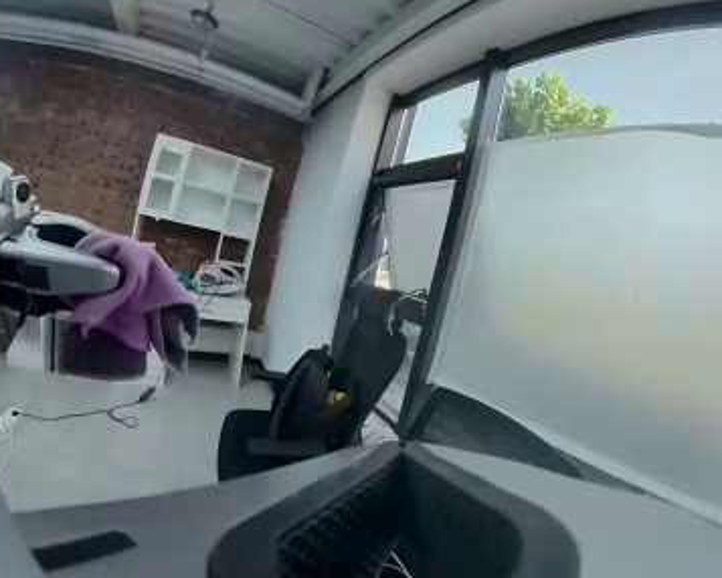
[INFO] farther target (pixel <245, 91>, pixel <478, 211>): Pixel <245, 91>.
[INFO] pixel <185, 431> depth: 1.72 m.
[INFO] pixel <227, 193> camera depth: 2.54 m.
[INFO] 3D dist pixel <381, 405> to pixel <447, 364>: 0.57 m.
[INFO] sensor-to-pixel <381, 405> distance: 1.80 m.
[INFO] pixel <245, 91> to pixel <478, 211> straight line: 2.38 m.
